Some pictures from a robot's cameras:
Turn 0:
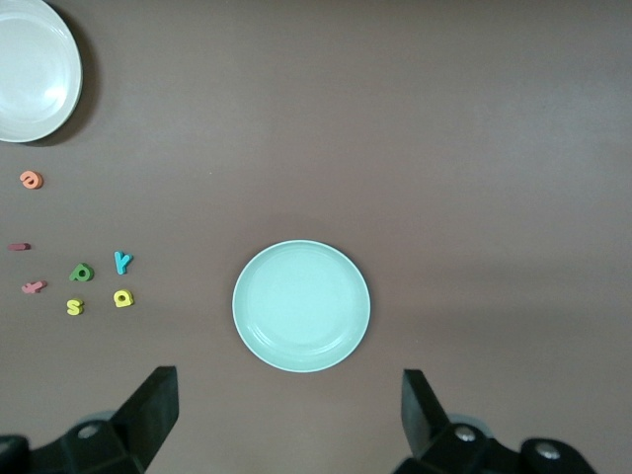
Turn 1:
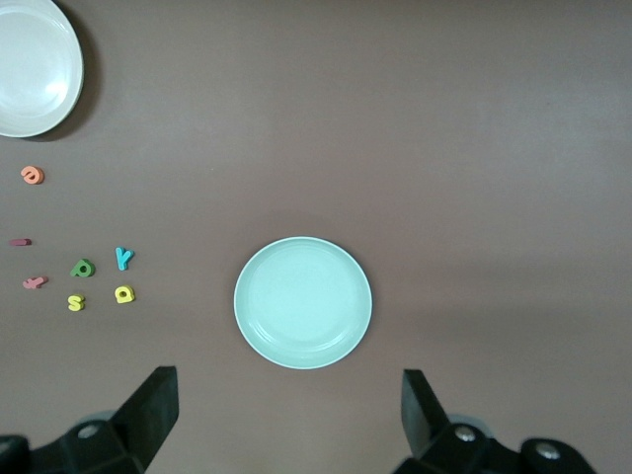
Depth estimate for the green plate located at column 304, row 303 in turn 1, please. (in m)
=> 0.567
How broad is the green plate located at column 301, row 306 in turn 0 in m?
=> 0.199
